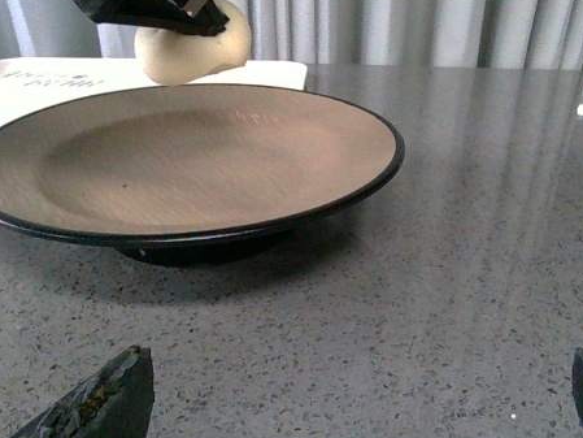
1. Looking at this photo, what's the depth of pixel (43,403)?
18 centimetres.
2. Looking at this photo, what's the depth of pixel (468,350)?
20 centimetres.
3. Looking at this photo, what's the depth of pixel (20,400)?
18 centimetres.
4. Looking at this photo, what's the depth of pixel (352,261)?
26 centimetres.
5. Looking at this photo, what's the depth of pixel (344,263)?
26 centimetres.
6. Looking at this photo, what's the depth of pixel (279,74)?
62 centimetres.
